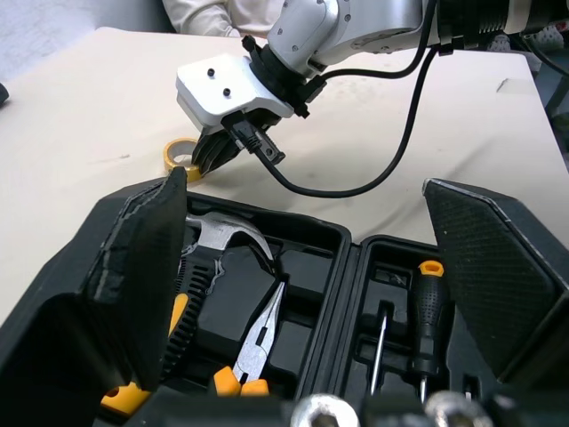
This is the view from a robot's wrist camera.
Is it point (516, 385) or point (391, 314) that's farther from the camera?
Point (391, 314).
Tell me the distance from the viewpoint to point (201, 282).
9.9 in.
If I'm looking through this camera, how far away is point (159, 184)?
3.2 in.
